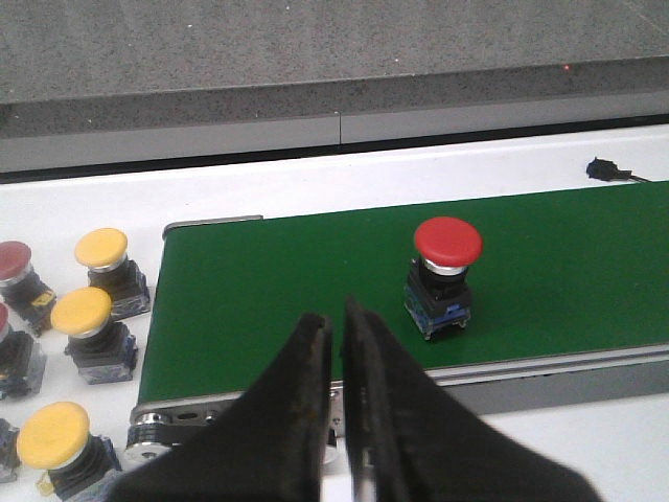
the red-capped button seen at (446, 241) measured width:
3.8 centimetres
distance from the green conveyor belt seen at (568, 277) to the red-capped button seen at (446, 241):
12.5 centimetres
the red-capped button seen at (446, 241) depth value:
29.8 centimetres
